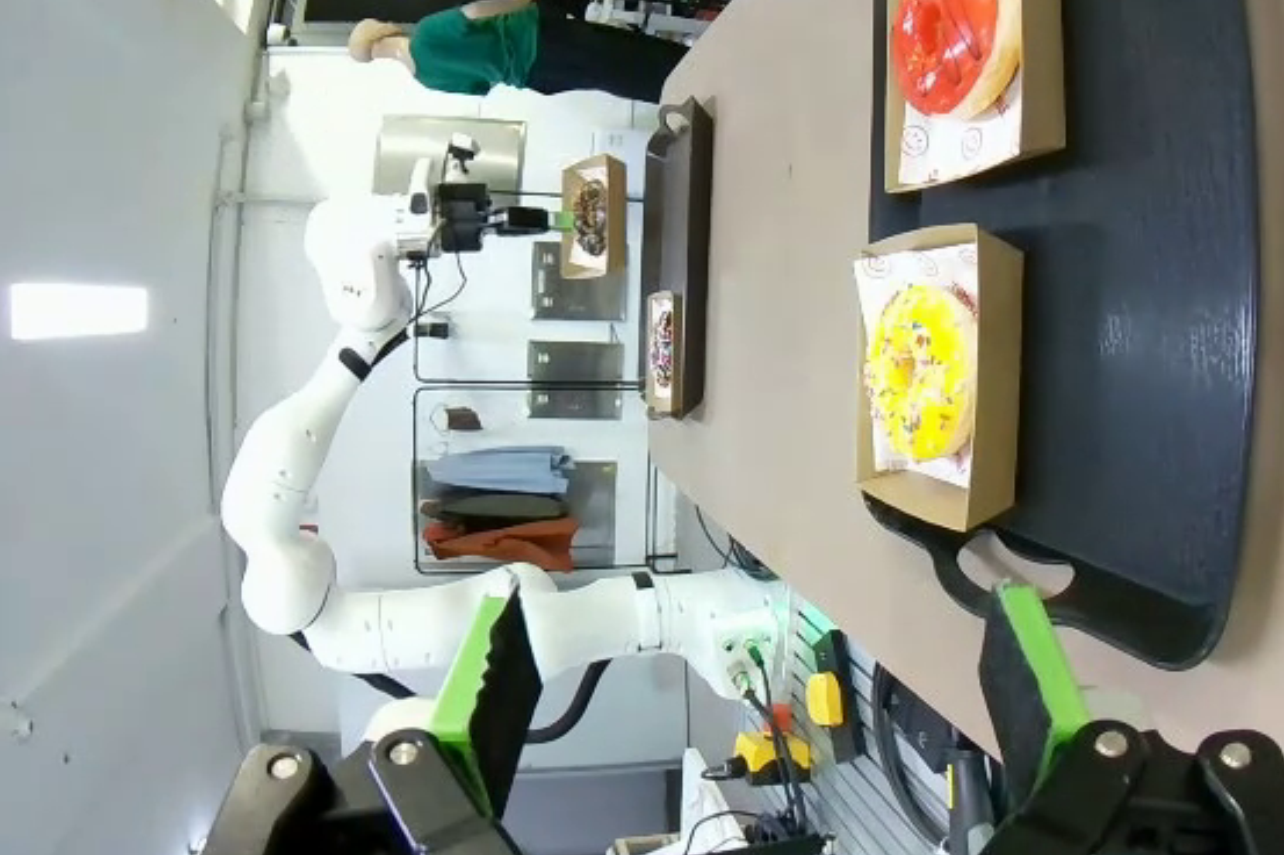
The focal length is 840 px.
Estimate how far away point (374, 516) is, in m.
4.035
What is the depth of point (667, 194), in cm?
111.3
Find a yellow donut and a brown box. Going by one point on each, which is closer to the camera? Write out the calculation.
Yellow donut: at (925, 342), depth: about 41.3 cm
Brown box: at (600, 163), depth: about 96.8 cm
Compare the depths: 41.3 < 96.8
Closer: yellow donut
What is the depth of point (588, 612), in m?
1.048
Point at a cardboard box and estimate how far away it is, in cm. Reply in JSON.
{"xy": [946, 505], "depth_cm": 39.9}
